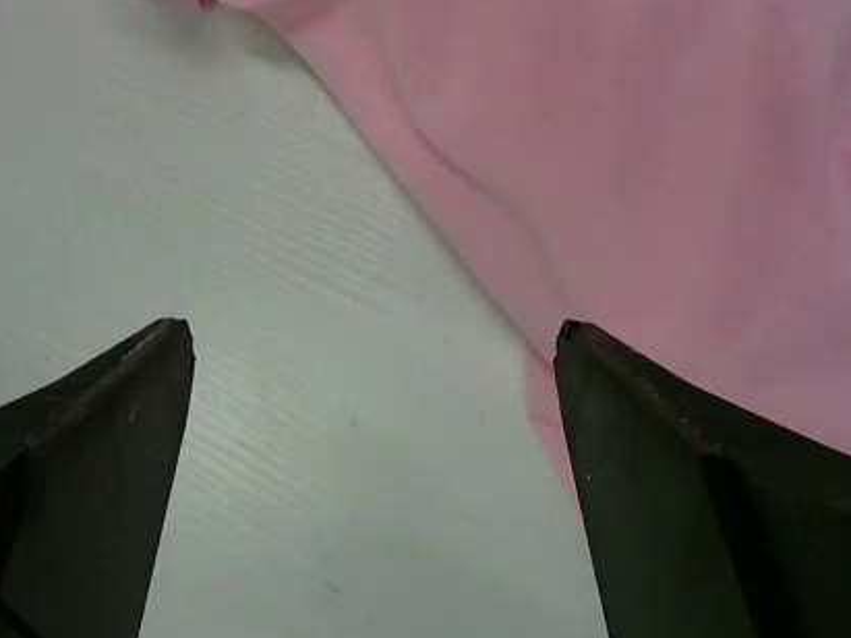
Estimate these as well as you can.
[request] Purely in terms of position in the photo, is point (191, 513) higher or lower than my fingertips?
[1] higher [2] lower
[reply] [2]
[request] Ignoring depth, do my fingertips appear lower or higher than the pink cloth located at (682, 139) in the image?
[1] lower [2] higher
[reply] [1]
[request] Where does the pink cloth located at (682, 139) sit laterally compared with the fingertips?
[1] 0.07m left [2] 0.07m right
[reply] [2]
